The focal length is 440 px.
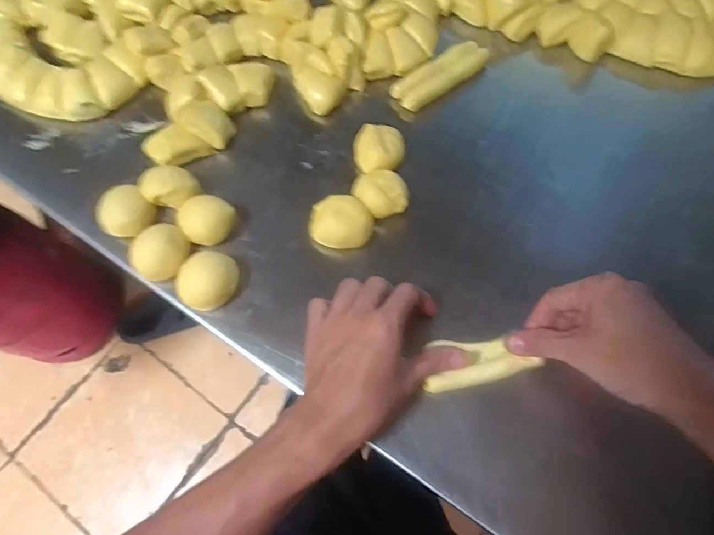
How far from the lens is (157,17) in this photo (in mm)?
477

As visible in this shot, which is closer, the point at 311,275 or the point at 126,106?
the point at 311,275

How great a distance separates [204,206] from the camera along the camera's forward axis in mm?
381

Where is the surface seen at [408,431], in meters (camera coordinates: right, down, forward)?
(0.039, 0.122, 0.318)

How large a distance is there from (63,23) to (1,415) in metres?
1.159

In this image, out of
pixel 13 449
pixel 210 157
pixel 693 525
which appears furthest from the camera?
pixel 13 449

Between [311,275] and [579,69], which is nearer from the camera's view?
[311,275]

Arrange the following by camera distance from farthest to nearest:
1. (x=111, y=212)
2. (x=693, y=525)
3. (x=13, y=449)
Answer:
(x=13, y=449)
(x=111, y=212)
(x=693, y=525)

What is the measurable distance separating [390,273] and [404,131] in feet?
0.500

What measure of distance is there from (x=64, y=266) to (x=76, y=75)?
688mm

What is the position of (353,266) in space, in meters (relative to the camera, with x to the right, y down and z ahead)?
(-0.002, -0.001, 0.380)

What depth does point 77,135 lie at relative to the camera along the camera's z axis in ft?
1.476

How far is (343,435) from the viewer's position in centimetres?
26.8

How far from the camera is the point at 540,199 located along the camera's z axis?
0.390m

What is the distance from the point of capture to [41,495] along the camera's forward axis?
3.677 feet

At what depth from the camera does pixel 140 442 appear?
3.803ft

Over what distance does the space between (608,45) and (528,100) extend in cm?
10.3

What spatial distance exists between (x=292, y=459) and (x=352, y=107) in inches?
13.30

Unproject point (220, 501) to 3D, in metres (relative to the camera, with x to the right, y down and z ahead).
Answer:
(-0.080, 0.138, 0.255)

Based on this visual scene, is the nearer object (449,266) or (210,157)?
(449,266)

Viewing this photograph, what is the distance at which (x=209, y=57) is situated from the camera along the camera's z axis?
0.449 meters

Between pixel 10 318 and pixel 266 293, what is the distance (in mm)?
971

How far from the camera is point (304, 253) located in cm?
38.3
